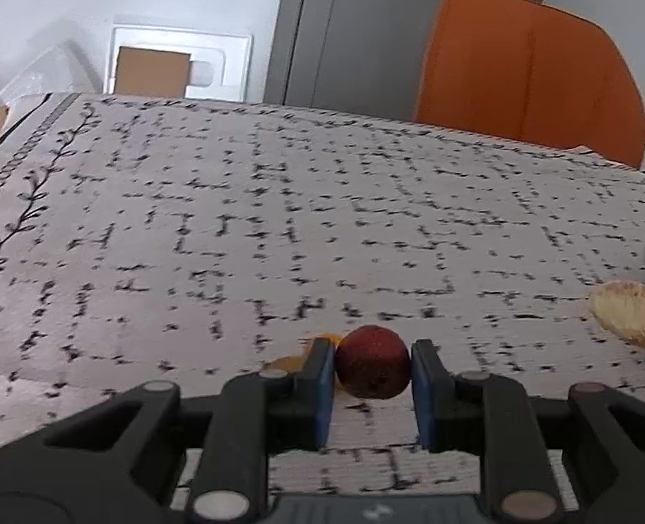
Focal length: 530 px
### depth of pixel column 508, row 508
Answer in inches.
About 2.3 in from the camera.

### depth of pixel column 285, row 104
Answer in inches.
About 68.2 in from the camera.

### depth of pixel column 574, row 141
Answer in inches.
About 33.2 in from the camera.

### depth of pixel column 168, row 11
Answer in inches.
About 59.2 in from the camera.

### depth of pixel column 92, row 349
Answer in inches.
About 8.8 in from the camera.

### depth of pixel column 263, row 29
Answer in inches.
About 62.1 in from the camera.

